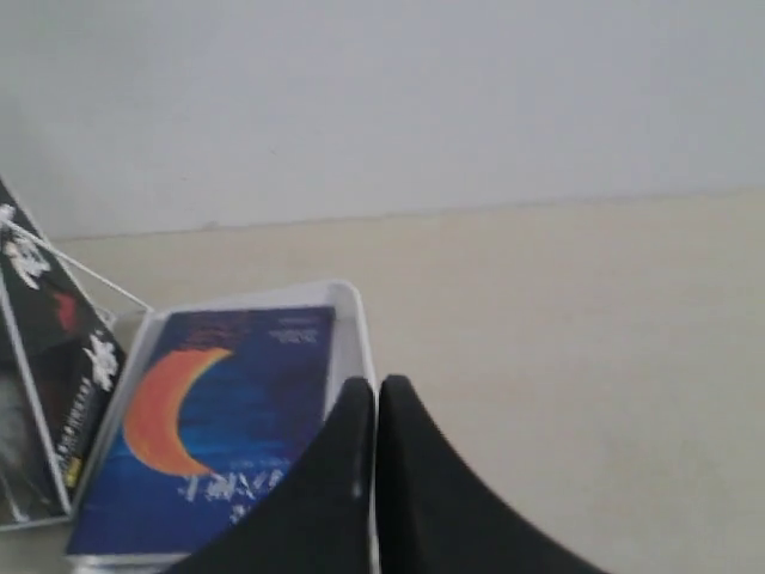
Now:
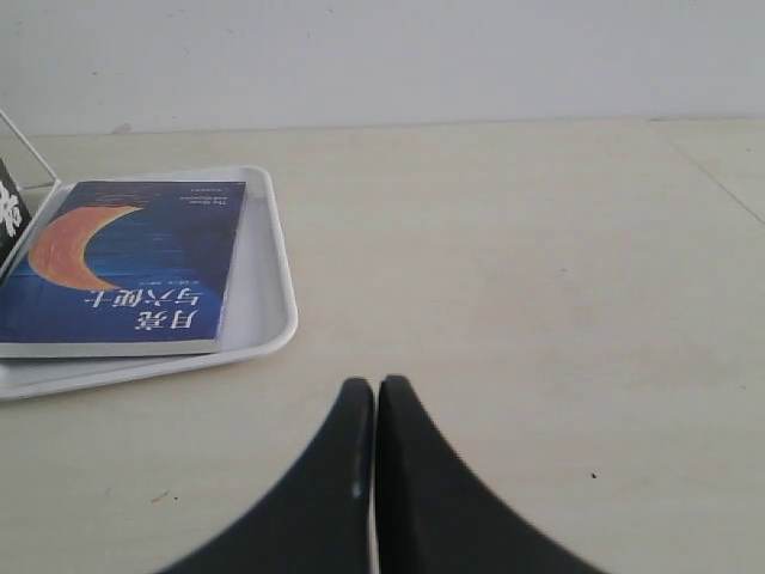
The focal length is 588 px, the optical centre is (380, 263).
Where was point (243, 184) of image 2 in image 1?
[332, 310]
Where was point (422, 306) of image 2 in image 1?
[535, 494]
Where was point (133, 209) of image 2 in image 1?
[223, 353]
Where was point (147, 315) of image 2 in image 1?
[240, 510]
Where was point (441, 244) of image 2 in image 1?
[551, 393]
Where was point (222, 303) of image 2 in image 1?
hidden
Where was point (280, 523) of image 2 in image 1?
on the gripper
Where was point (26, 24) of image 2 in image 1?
[110, 140]
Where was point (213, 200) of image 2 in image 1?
[302, 336]
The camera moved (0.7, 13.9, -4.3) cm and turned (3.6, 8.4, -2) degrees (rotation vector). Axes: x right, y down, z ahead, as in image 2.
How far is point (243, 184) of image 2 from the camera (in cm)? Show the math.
Match in image 1: (332, 310)
Lens distortion: small
With the camera's turn undone = (332, 310) rotated by (-3.6, -8.4, 2) degrees = (241, 346)
Disparity in y = 346 - 184 = 162 px
Pixels from centre = 346 - 263 = 83 px
Depth = (focal length · move down - pixels from centre · move ahead) / disparity = (588 · 13.9 - 83 · (-4.3)) / 162 = (8173.2 - (-356.9)) / 162 = 8530.1 / 162 = 52.7 cm
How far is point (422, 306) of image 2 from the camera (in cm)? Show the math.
Match in image 1: (535, 494)
Lens distortion: small
With the camera's turn undone = (535, 494) rotated by (-3.6, -8.4, 2) degrees = (440, 535)
Disparity in y = 535 - 306 = 229 px
Pixels from centre = 535 - 263 = 272 px
Depth = (focal length · move down - pixels from centre · move ahead) / disparity = (588 · 13.9 - 272 · (-4.3)) / 229 = (8173.2 - (-1169.6)) / 229 = 9342.8 / 229 = 40.8 cm
